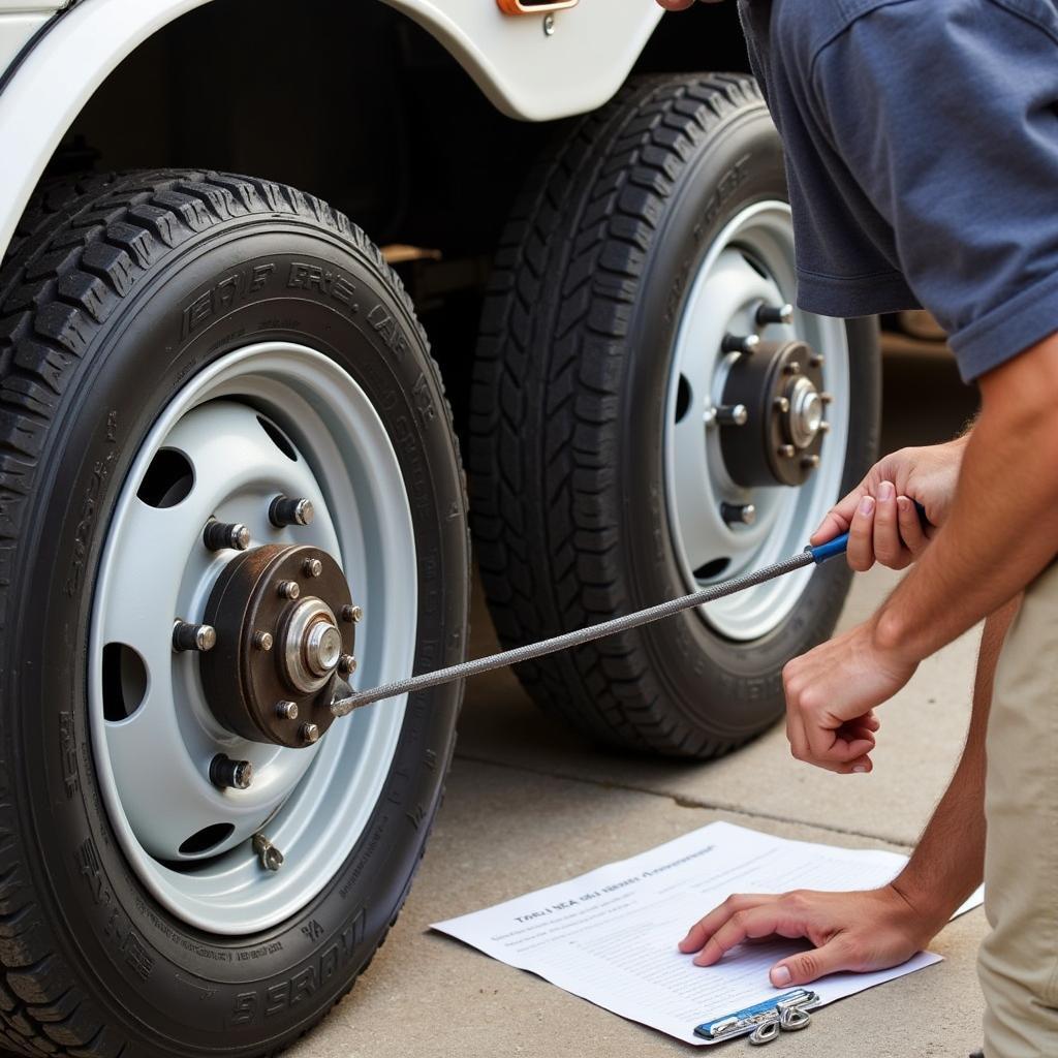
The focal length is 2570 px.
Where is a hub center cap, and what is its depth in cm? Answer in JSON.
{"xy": [277, 644], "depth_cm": 173.1}
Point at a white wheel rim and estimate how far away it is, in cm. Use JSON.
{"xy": [182, 584], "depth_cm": 172.1}
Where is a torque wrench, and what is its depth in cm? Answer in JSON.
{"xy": [602, 629], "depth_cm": 176.0}
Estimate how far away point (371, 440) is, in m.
1.848
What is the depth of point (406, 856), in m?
1.902
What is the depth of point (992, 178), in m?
1.393
